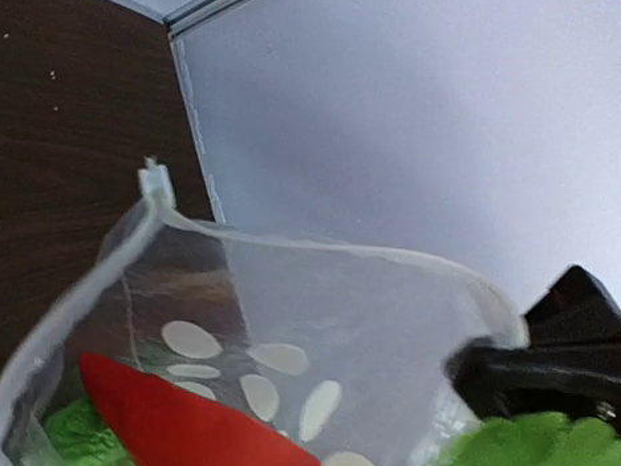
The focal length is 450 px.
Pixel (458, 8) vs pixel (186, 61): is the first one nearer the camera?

Yep

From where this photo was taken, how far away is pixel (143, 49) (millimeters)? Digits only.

489

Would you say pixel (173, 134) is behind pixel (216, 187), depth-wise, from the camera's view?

Nope

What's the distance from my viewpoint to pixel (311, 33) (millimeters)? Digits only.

548

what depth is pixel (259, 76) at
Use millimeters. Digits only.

571

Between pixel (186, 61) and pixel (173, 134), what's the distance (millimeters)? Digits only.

154

